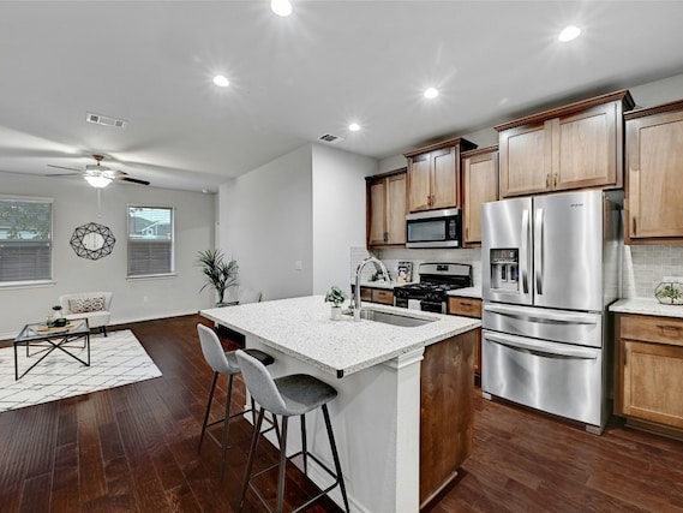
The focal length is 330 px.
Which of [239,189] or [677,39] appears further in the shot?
[239,189]

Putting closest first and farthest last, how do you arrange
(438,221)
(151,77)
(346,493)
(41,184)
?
1. (346,493)
2. (151,77)
3. (438,221)
4. (41,184)

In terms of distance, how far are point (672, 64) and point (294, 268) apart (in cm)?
410

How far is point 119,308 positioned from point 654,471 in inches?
309

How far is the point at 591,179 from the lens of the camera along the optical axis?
2.64m

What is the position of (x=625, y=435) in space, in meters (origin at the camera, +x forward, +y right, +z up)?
(2.37, 2.10, -1.32)

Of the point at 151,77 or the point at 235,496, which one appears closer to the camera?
the point at 235,496

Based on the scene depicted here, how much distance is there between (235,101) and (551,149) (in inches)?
113

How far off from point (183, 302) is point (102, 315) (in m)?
1.94

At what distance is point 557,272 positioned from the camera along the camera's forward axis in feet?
8.45

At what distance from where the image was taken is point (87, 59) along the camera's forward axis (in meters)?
2.44

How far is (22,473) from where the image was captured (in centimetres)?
220

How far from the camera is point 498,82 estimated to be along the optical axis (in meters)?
2.67

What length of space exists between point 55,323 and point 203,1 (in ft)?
14.3

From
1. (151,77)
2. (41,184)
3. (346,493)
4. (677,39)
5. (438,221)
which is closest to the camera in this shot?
(346,493)

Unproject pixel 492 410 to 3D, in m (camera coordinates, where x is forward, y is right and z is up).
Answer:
(2.81, 1.30, -1.32)

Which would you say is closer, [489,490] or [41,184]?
[489,490]

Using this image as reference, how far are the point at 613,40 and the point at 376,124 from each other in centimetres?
205

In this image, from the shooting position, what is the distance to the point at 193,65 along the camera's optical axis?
249 centimetres

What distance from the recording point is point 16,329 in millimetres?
5841

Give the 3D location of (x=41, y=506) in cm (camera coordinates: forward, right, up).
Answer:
(191, -164, -137)

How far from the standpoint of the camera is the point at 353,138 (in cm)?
406

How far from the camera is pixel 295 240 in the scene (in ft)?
14.8
